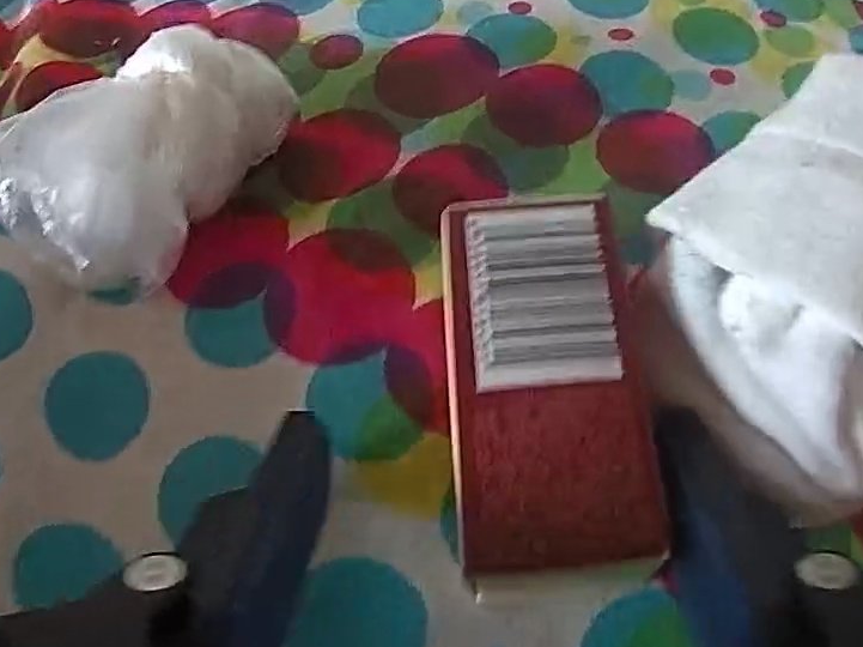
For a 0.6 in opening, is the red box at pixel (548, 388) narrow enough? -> no
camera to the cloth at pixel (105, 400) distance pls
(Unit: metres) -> 0.135
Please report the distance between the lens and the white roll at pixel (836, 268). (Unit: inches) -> 3.8
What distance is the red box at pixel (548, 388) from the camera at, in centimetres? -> 10.4
